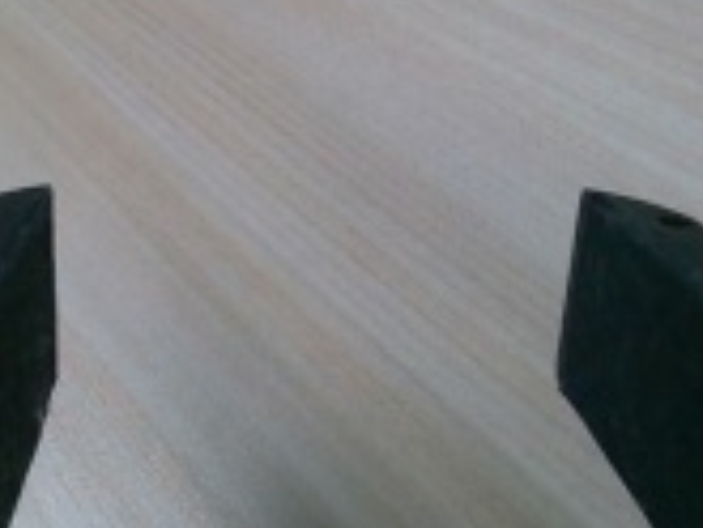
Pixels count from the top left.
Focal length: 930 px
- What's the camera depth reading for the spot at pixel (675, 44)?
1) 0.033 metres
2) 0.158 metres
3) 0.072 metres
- 2)
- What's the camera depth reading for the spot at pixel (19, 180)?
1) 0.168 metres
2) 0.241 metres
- 1)
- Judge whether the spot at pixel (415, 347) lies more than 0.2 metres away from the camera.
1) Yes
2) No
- 2)
